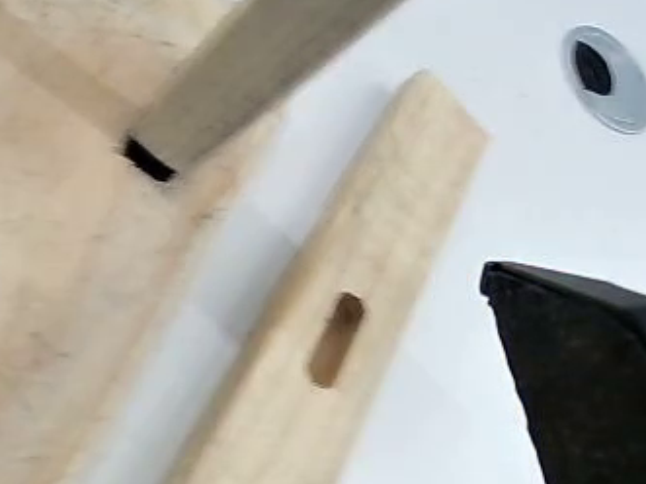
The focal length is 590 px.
(1) Could you estimate how far the loose leg at (307, 381) is from the camera?
Solution: I'd say 157 mm.
(2) Is it point (203, 14) or point (223, 420) that's closer to the camera?
Solution: Point (223, 420) is in front.
(3) Estimate the distance between the camera and point (34, 120).
Solution: It's about 135 mm away.
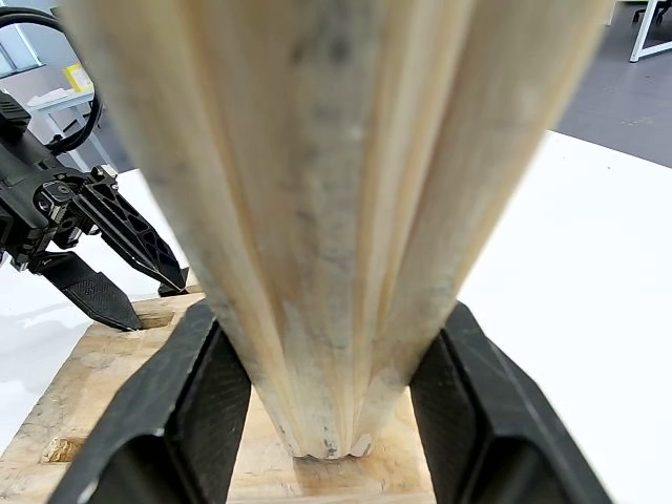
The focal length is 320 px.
(4) Could you estimate how far point (620, 209) is from the camera?
Solution: I'd say 215 mm.
(5) Is it the leg at (336, 189) or point (307, 391) that's closer to the camera?
Solution: The leg at (336, 189) is in front.
(6) Estimate the distance between the camera and point (525, 389).
Solution: It's about 56 mm away.
